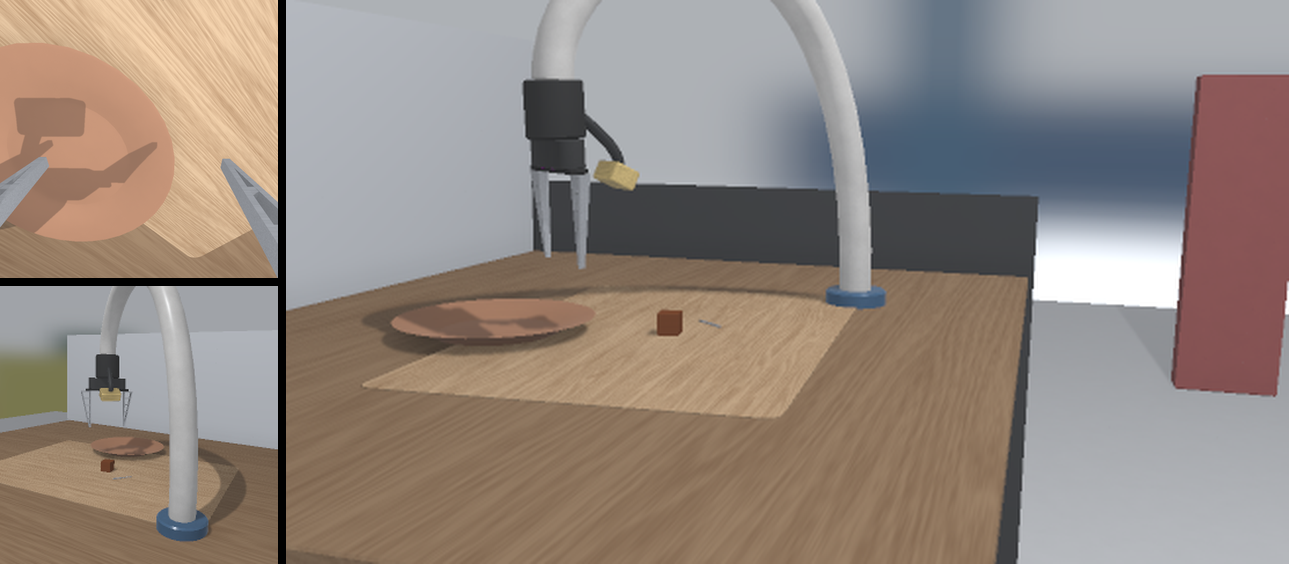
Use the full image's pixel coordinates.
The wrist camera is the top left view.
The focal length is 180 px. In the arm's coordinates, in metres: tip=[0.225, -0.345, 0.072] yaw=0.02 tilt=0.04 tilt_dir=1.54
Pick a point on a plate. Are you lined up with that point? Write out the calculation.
Plate: pixel (76, 136)
Where the gripper would land: (141, 118)
Offset right in the picture ≈ -0.072 m
Offset up in the picture ≈ -0.026 m
Picture right, in the arm's axes = (cos(yaw), sin(yaw)) = (cos(0.02), sin(0.02)) = (1.000, 0.020)
Picture up, in the arm's axes = (-sin(yaw), cos(yaw)) = (-0.020, 1.000)
Move = offset right × picture right + offset up × picture up = -0.072 × (1.000, 0.020) + (-0.026) × (-0.020, 1.000) = (-0.071, -0.027) m
New position = tip + move = (0.225, -0.345) + (-0.071, -0.027) = (0.154, -0.372) m
Distance to move = √((-0.071)² + (-0.027)²) = 0.076 m
Lined up (within 0.02 m)? 0.076 ≥ 0.02, so no
